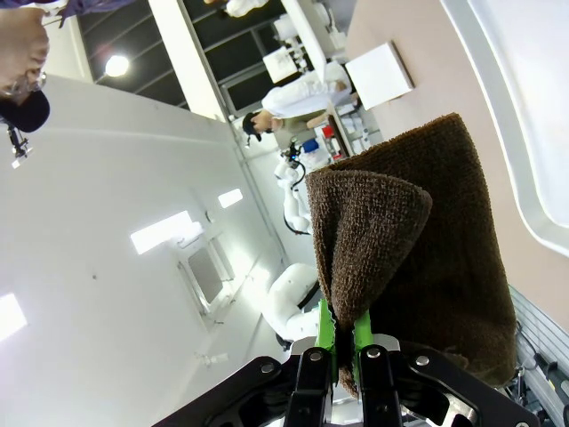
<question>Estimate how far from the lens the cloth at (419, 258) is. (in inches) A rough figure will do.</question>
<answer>Maybe 5 inches.</answer>
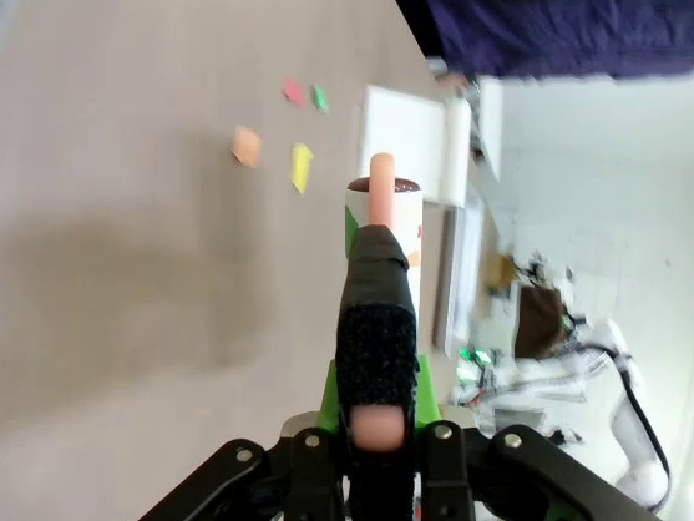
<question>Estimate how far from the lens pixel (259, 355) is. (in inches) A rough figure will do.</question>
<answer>Maybe 12 inches.</answer>
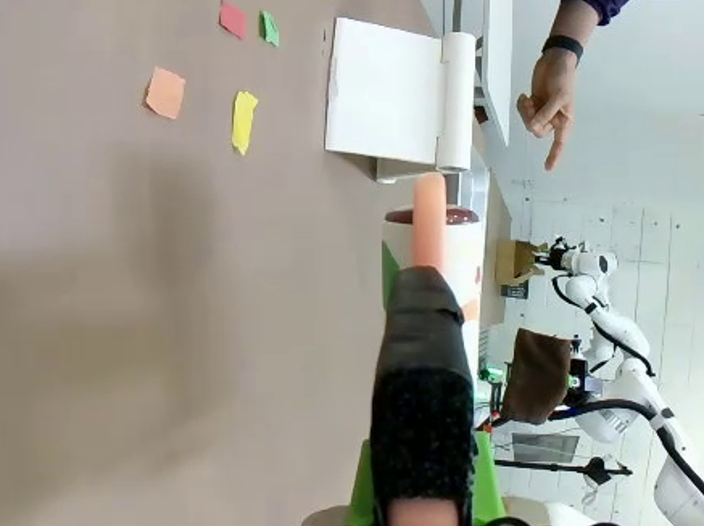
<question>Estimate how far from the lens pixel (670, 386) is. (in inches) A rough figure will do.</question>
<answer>Maybe 149 inches.</answer>
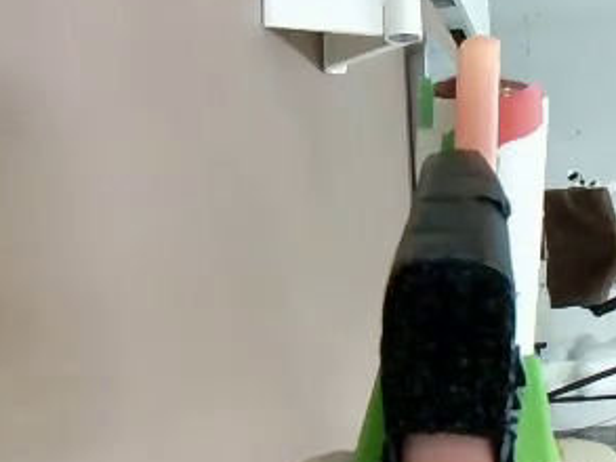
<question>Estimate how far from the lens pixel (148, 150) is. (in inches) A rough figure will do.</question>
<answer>Maybe 14 inches.</answer>
